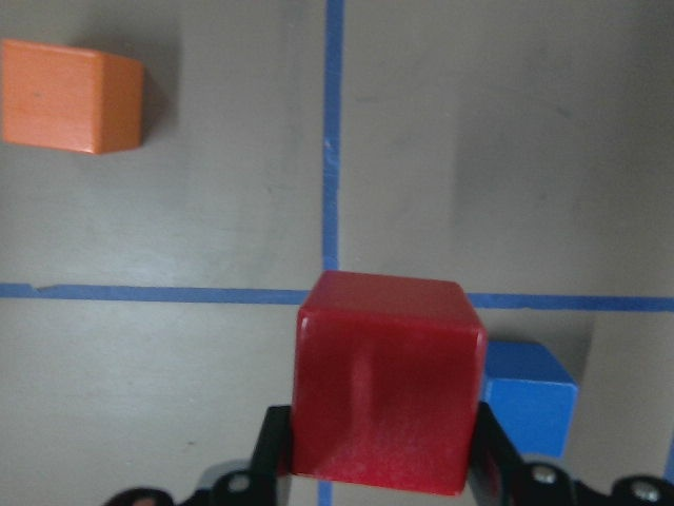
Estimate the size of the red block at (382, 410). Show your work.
Physical size ≈ 6.3 cm
Edges: (374, 485), (398, 278)
Size in the image = sqrt((398 - 374)^2 + (485 - 278)^2) = 208 px
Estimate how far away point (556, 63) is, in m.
0.271
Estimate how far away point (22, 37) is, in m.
0.274
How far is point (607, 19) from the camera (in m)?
0.264
